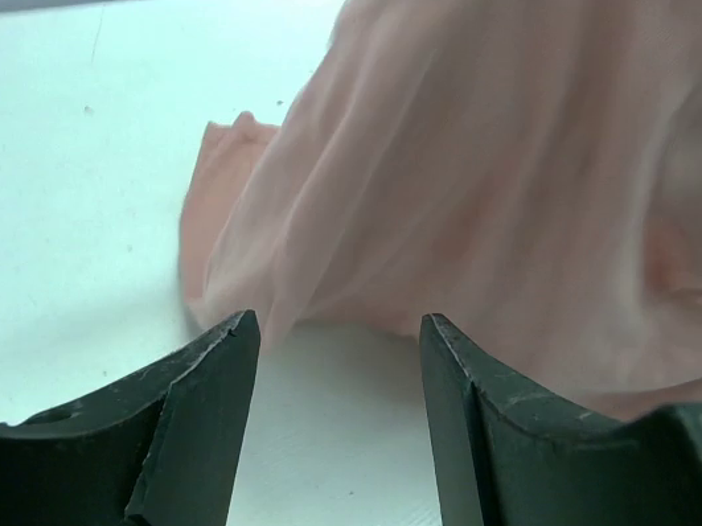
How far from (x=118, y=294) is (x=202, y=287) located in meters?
0.073

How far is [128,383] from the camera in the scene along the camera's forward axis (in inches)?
3.66

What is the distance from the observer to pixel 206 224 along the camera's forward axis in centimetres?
51.5

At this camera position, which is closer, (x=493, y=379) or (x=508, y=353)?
(x=493, y=379)

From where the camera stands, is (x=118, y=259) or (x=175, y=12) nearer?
(x=118, y=259)

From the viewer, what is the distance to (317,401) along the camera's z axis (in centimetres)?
44.9

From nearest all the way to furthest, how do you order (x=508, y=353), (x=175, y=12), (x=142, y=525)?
(x=142, y=525), (x=508, y=353), (x=175, y=12)

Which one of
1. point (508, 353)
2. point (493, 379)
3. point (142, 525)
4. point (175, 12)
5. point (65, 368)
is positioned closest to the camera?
point (142, 525)

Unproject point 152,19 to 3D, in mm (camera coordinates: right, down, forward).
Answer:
(-252, -310, 659)

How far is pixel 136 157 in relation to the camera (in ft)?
1.777

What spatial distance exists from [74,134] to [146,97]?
0.299 ft

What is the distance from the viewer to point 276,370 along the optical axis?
455mm

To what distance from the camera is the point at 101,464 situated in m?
0.061

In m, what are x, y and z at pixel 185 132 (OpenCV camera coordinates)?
(-0.182, -0.144, 0.574)

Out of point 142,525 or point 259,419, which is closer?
point 142,525

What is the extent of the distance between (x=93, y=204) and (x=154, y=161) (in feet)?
0.255

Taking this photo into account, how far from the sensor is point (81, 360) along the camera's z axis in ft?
1.393

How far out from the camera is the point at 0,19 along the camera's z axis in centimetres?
59.8

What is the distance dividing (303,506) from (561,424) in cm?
38.0

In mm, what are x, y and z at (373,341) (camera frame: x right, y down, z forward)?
(21, 74, 492)

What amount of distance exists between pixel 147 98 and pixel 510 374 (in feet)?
1.944

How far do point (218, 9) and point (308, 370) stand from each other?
1.692 ft

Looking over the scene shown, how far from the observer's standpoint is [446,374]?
10.4 cm
